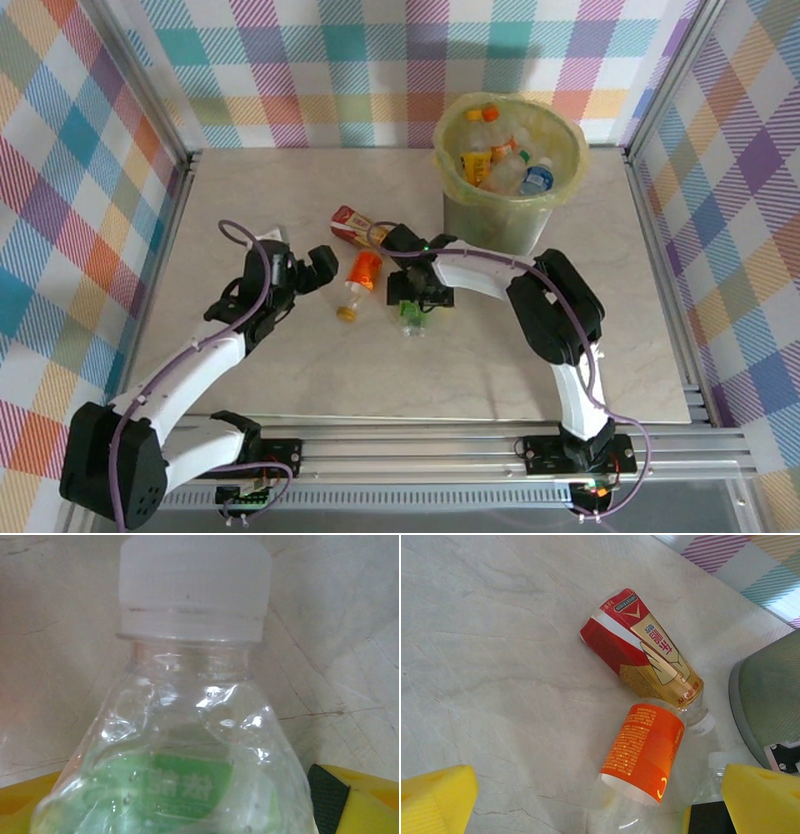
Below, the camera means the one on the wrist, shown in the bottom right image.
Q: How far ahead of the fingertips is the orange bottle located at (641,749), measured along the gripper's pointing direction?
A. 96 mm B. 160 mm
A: A
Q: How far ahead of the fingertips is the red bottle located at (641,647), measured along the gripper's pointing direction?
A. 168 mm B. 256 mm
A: A
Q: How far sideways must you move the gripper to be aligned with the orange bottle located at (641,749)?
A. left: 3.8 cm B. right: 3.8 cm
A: B
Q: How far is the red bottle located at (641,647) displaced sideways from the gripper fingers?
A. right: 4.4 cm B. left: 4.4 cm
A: A
